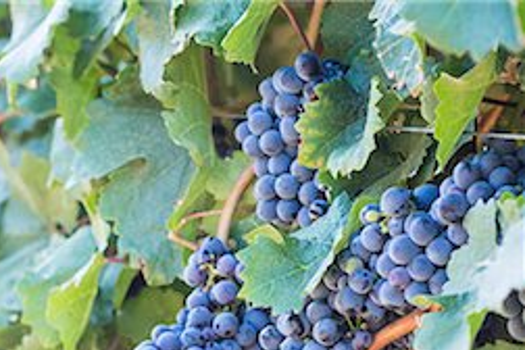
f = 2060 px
Looking through the camera, the grape leaf near (x=134, y=176) is about 103.0 centimetres away.
